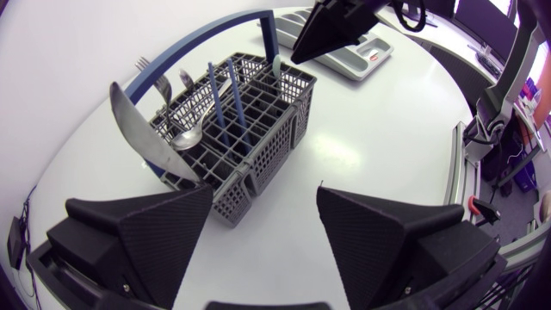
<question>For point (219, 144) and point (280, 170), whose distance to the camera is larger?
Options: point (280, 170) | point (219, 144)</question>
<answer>point (280, 170)</answer>
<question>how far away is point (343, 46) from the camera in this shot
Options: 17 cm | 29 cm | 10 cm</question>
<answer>17 cm</answer>
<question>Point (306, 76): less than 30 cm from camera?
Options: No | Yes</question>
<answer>Yes</answer>
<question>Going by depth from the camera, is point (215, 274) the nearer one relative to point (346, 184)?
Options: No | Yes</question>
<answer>Yes</answer>
